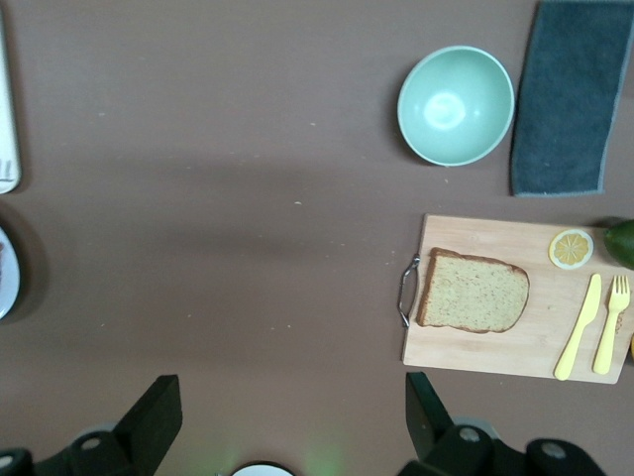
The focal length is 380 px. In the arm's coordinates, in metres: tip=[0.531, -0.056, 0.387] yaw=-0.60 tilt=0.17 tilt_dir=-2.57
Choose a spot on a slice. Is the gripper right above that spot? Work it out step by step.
Slice: at (474, 293)
Where the gripper would land: (326, 207)
Offset right in the image: about 0.208 m
Offset up in the image: about -0.118 m
Image right, in the arm's axes = (cos(yaw), sin(yaw)) = (cos(-0.60), sin(-0.60)) = (0.825, -0.565)
Image up, in the arm's axes = (-sin(yaw), cos(yaw)) = (0.565, 0.825)
Move = offset right * image right + offset up * image up = 0.208 * (0.825, -0.565) + (-0.118) * (0.565, 0.825) = (0.105, -0.215) m
Goal = tip + move = (0.531, -0.056) + (0.105, -0.215) = (0.636, -0.271) m
Length of the move = sqrt(0.105^2 + (-0.215)^2) = 0.239 m
Lined up (within 0.02 m)? 0.239 >= 0.02, so no
